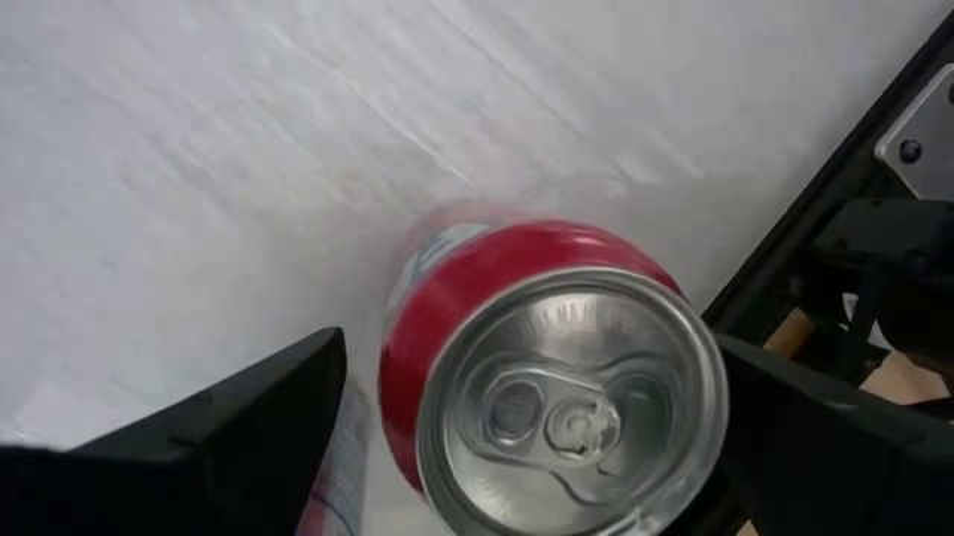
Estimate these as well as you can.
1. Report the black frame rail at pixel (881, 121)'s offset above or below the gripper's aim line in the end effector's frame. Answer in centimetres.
up: 4.2 centimetres
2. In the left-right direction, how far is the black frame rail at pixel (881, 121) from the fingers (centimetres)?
right: 17.2 centimetres
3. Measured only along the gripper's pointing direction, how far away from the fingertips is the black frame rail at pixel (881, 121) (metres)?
0.127 metres
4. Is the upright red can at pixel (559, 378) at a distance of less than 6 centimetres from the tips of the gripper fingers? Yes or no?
yes
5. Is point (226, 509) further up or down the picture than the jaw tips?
down
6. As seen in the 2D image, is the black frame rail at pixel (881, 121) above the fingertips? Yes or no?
yes
